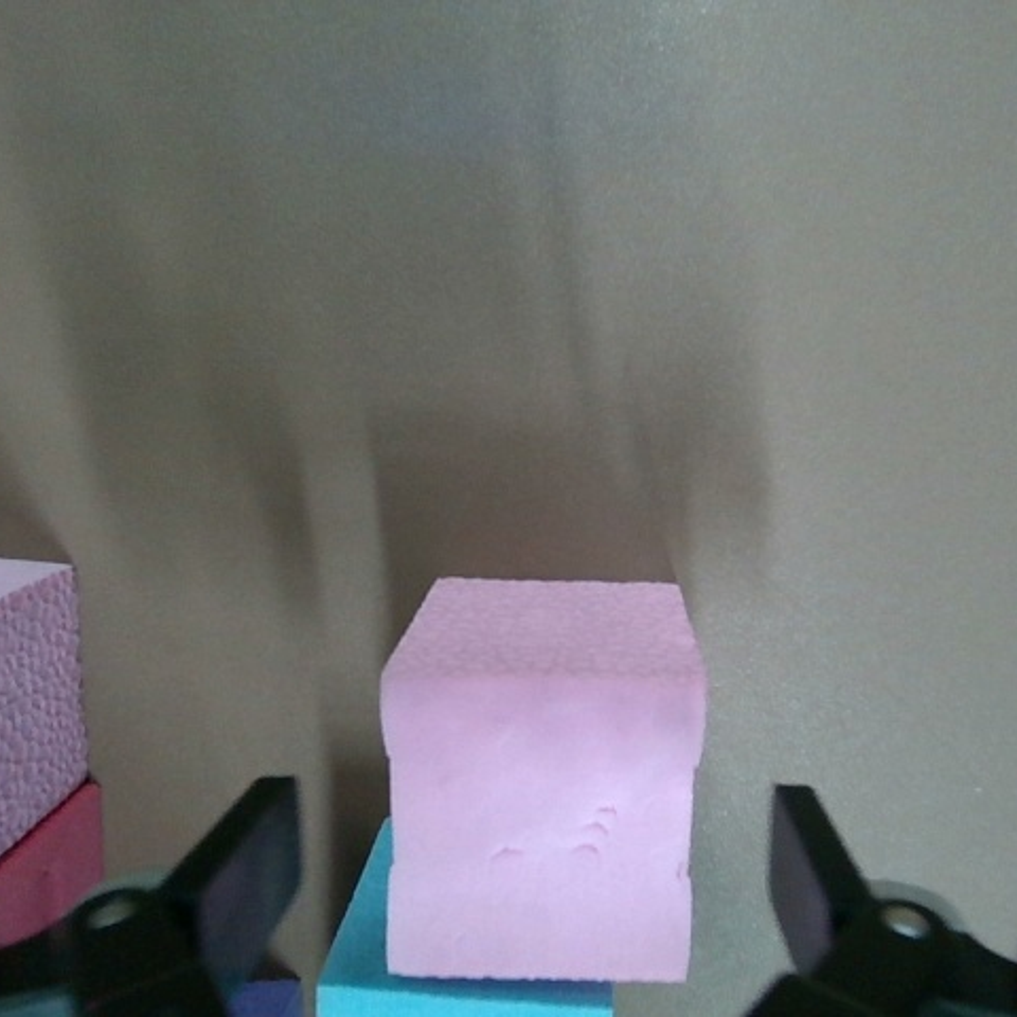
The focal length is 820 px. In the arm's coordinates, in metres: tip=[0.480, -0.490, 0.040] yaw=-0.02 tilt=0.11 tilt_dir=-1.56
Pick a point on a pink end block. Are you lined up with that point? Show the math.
Pink end block: pixel (541, 806)
Going straight down, the gripper lands at: (537, 827)
Offset right in the picture ≈ 0.002 m
Offset up in the picture ≈ 0.015 m
Picture right, in the arm's axes = (cos(yaw), sin(yaw)) = (cos(-0.02), sin(-0.02)) = (1.000, -0.020)
Picture up, in the arm's axes = (-sin(yaw), cos(yaw)) = (0.020, 1.000)
Move = offset right × picture right + offset up × picture up = 0.002 × (1.000, -0.020) + 0.015 × (0.020, 1.000) = (0.002, 0.015) m
Goal = tip + move = (0.480, -0.490) + (0.002, 0.015) = (0.482, -0.475) m
Distance to move = √(0.002² + 0.015²) = 0.015 m
Lined up (within 0.02 m)? 0.015 < 0.02, so yes
